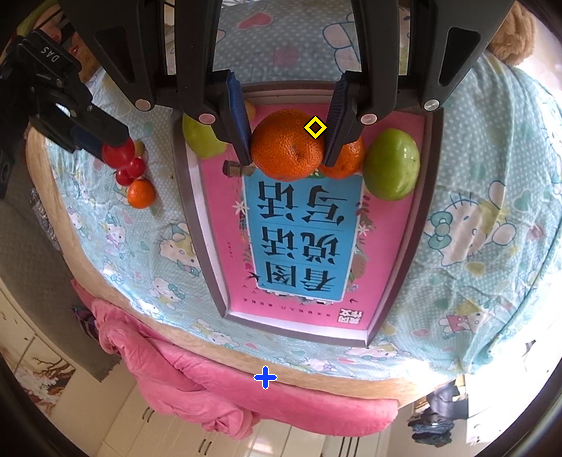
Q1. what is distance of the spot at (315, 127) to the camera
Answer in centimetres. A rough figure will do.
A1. 10 cm.

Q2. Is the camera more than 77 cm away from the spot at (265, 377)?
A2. nope

